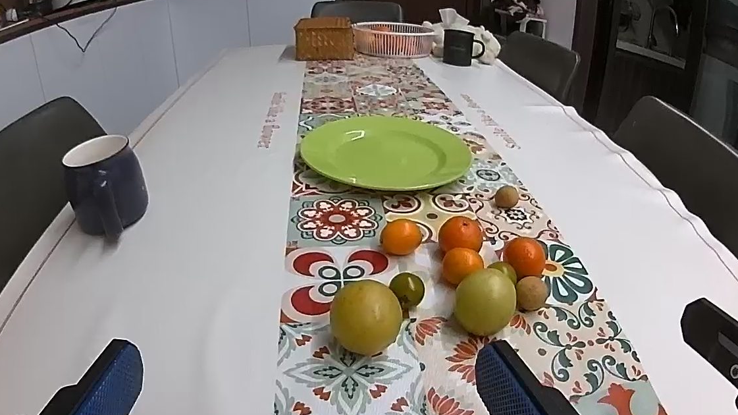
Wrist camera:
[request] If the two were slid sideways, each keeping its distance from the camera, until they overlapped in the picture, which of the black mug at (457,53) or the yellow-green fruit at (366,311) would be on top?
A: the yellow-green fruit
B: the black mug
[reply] A
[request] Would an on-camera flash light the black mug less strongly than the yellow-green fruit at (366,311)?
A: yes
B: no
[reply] A
